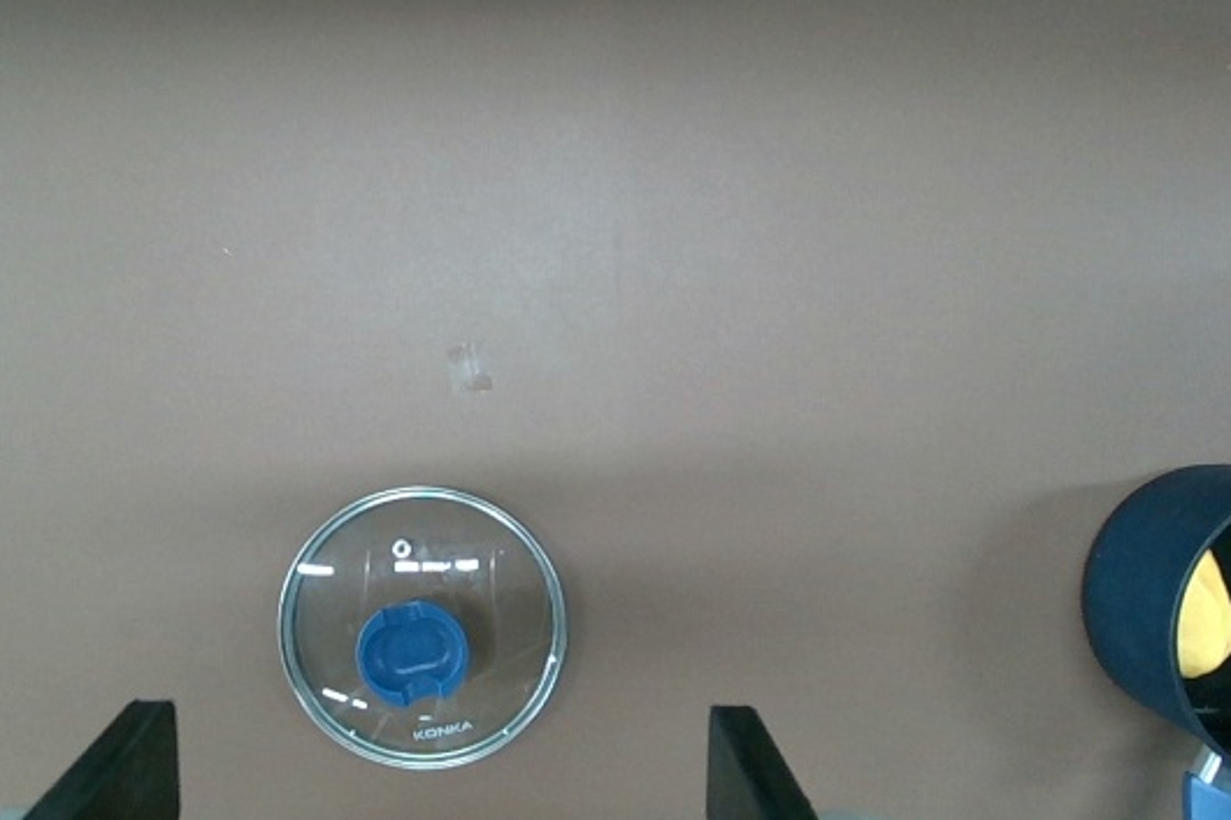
How wide should I open the fingers to get around the blue knob at pixel (412, 644), in cm? Reply in plain English. The true width of the blue knob at pixel (412, 644) is 6.1 centimeters.
What distance is the blue knob at pixel (412, 644) from the camera at, in cm? Reply in plain English. From the viewpoint of this photo, the blue knob at pixel (412, 644) is 49.3 centimeters away.
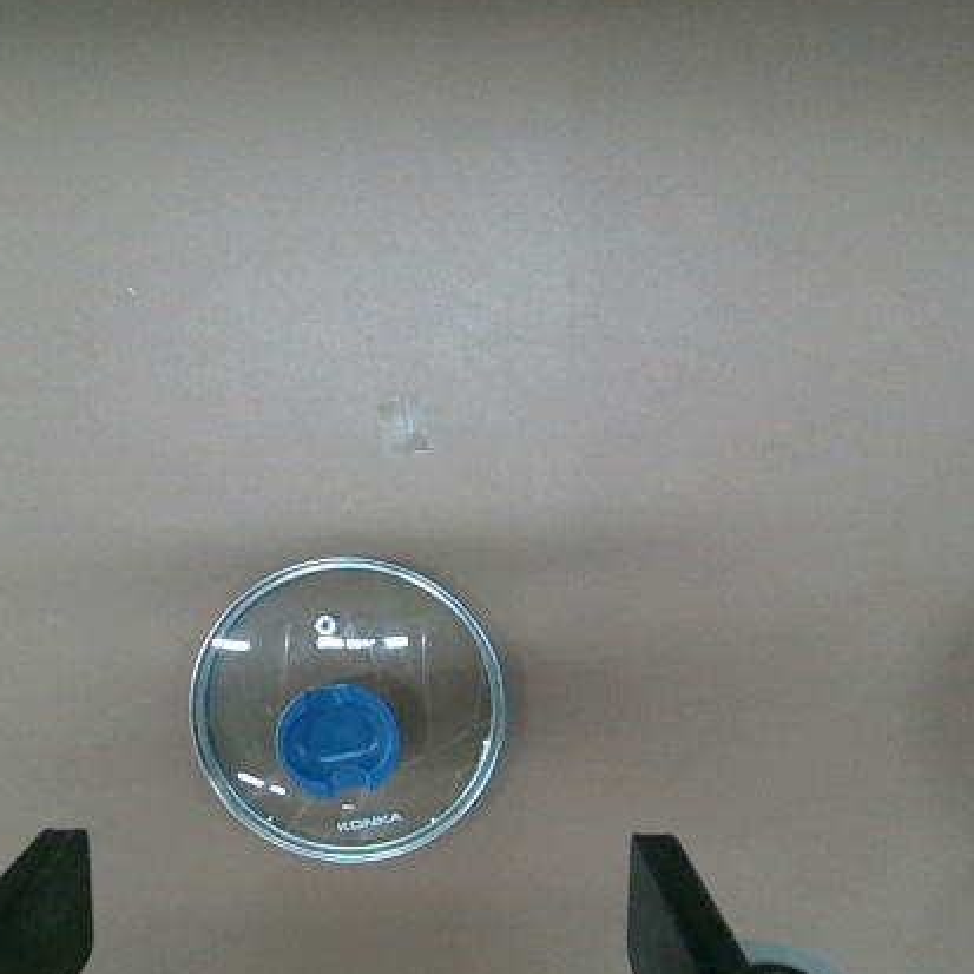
How wide should I open the fingers to get around the lid at pixel (350, 685), in cm? Reply in plain English. The true width of the lid at pixel (350, 685) is 17.0 centimeters.
What distance is the lid at pixel (350, 685) from the camera at, in cm? Reply in plain English. From the viewpoint of this photo, the lid at pixel (350, 685) is 45.2 centimeters away.
